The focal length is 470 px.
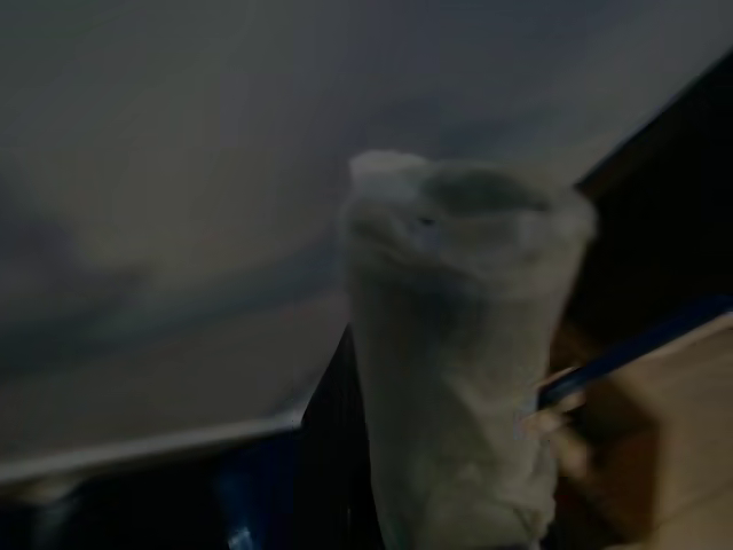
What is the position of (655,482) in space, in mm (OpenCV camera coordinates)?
(480, 360, 797)

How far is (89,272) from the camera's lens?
10.17 inches

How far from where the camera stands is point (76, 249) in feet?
0.789

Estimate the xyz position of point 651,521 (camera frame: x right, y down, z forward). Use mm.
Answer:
(457, 413, 772)

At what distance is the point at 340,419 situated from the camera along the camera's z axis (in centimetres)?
6.8

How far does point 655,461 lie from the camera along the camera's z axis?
81.5 cm

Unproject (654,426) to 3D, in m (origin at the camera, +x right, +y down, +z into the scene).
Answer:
(0.515, 0.285, 0.858)

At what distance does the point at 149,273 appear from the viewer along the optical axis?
27.9 centimetres

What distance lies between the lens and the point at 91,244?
9.50 inches

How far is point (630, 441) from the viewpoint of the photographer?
87.1cm

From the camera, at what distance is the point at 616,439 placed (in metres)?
0.893

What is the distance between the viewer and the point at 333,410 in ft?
0.227
